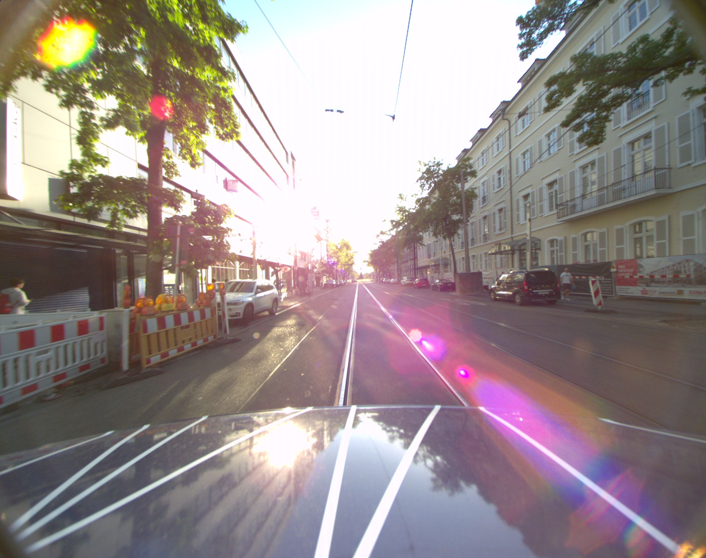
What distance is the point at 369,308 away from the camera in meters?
13.6

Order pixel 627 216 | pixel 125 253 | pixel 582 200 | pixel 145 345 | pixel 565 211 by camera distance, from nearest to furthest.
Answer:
pixel 145 345 < pixel 125 253 < pixel 627 216 < pixel 582 200 < pixel 565 211

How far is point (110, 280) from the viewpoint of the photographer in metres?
9.52

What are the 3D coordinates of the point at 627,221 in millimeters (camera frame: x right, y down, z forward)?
(13889, -3083, 12608)

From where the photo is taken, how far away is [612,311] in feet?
33.1

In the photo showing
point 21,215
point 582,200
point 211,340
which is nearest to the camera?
point 211,340

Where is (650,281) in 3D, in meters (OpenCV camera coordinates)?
(13.17, -0.04, 11.03)

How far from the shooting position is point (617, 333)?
21.8 feet

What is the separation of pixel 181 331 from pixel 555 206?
2230cm

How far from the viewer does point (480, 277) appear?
67.8 ft

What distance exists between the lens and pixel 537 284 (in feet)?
39.6

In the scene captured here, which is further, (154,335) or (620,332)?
(620,332)

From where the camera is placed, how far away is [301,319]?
10.9 m

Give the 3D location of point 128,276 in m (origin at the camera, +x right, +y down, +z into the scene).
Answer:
(-9.36, -0.23, 10.29)

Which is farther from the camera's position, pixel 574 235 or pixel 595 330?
pixel 574 235

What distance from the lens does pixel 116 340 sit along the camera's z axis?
13.0ft

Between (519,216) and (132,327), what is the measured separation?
25171 millimetres

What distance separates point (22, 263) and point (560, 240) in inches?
1001

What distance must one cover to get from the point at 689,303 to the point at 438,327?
11281 mm

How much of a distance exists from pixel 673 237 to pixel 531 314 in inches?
293

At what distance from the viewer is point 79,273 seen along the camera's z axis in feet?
28.3

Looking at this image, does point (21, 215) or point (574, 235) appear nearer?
point (21, 215)

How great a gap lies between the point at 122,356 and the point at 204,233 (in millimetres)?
3410
